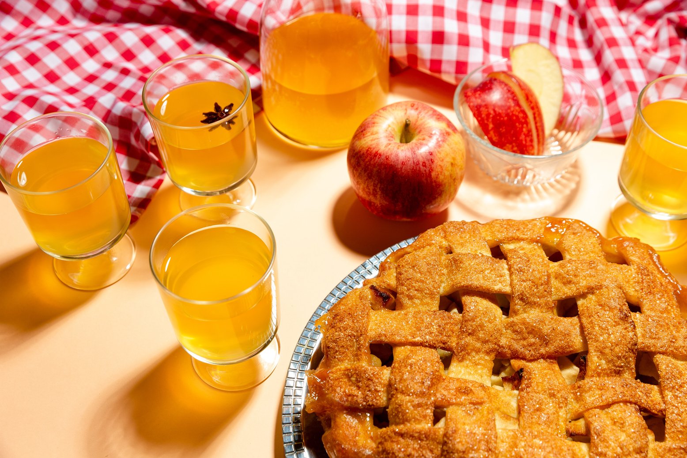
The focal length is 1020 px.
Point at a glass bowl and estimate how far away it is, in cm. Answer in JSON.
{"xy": [556, 142], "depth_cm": 73.8}
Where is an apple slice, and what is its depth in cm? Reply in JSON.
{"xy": [540, 78], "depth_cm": 72.6}
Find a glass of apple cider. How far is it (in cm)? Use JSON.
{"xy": [221, 291], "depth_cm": 58.3}
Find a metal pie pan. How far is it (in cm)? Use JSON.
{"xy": [308, 359], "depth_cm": 59.4}
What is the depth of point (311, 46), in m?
0.695
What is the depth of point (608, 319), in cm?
55.2
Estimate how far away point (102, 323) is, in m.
0.653
